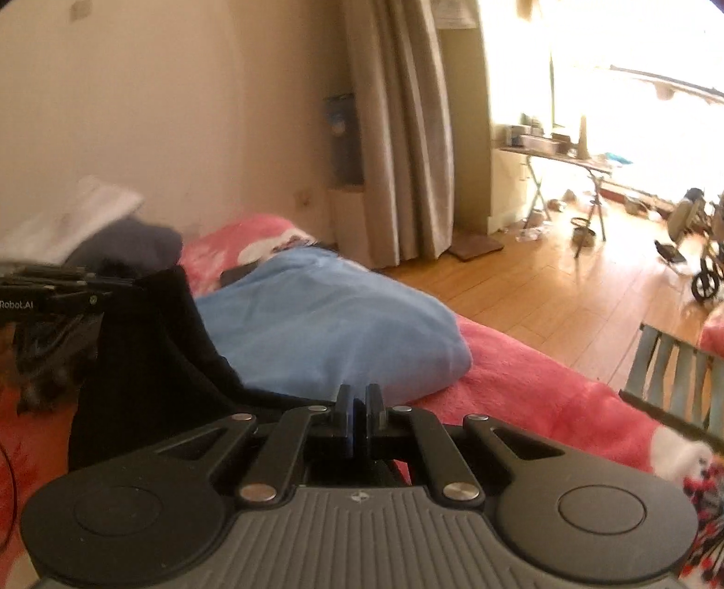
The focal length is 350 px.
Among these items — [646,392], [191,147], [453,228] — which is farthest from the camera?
[453,228]

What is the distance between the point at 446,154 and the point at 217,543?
1319 millimetres

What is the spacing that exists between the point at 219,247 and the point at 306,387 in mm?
421

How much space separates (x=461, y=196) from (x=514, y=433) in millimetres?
1525

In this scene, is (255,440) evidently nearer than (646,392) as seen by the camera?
Yes

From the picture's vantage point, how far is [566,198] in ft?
5.99

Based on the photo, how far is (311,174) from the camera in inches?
50.13

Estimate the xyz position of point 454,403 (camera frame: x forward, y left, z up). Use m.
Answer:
(0.213, -0.061, -0.071)

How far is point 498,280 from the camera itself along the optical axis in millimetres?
1225

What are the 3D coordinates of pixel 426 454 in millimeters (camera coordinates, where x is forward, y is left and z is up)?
(68, -14, -34)

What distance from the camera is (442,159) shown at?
1.19 meters

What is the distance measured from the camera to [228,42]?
886mm

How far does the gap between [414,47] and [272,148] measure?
631 millimetres

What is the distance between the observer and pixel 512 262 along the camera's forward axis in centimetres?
132.3

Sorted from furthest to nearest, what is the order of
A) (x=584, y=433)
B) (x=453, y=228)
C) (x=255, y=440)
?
1. (x=453, y=228)
2. (x=584, y=433)
3. (x=255, y=440)

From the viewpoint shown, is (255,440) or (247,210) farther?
(247,210)

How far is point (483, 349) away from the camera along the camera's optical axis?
0.812ft

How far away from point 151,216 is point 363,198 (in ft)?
2.47

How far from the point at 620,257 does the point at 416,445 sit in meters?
1.68

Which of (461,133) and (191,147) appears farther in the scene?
(461,133)

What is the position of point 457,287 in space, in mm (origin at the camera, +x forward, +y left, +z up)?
(1210, -342, 27)

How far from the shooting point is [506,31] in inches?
43.87

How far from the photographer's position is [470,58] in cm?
113.4
